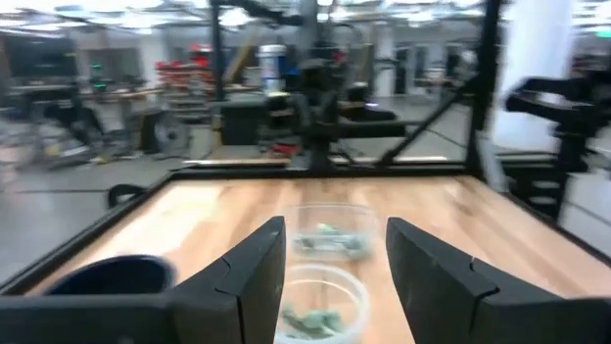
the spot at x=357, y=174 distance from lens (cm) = 71.0
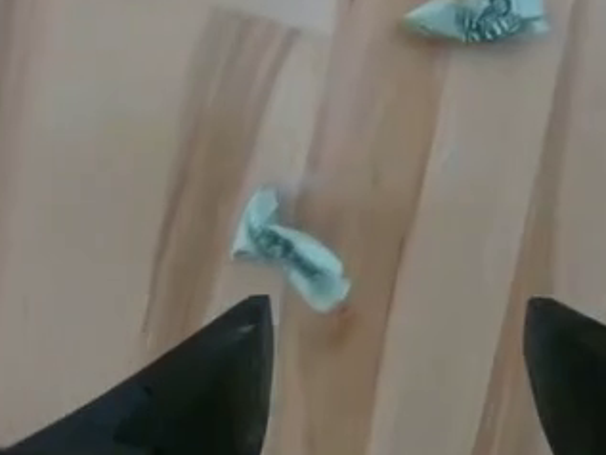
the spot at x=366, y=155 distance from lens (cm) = 22.1
